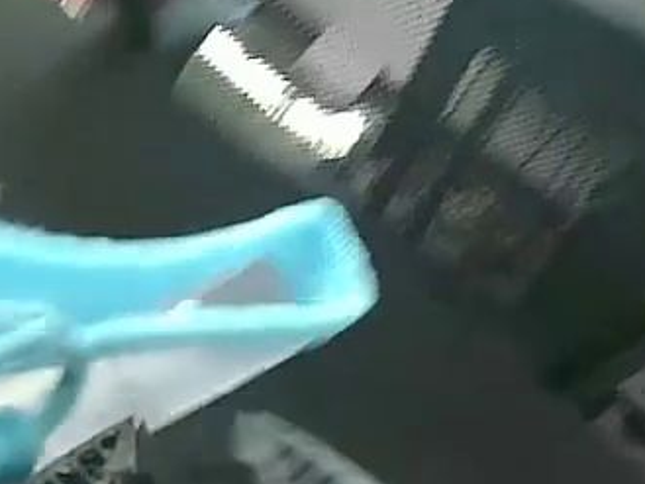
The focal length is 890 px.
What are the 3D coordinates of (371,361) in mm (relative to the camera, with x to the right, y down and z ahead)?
(24, 59, 438)

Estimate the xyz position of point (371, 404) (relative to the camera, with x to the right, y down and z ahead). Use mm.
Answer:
(23, 76, 416)

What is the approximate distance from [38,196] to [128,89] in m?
0.127

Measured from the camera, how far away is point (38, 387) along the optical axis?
0.137m

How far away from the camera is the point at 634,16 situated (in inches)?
17.54

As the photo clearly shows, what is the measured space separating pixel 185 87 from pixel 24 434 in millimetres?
450

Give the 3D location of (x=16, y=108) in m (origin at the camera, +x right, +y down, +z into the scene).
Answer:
(-0.169, -0.074, 0.483)

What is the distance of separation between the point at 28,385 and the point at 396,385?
0.312 meters

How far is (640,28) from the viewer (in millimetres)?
446

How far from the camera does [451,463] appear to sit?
0.408 meters

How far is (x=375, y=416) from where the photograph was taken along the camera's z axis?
41.2 cm

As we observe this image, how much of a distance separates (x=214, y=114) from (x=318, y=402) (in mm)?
223

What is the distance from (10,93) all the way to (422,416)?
0.940 feet

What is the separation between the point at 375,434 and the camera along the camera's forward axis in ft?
1.324

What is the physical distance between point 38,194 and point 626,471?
0.320 m

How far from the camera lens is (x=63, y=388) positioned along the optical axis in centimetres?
13.7

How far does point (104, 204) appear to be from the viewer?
45.0 cm

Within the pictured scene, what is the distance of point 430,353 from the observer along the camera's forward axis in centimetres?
45.9
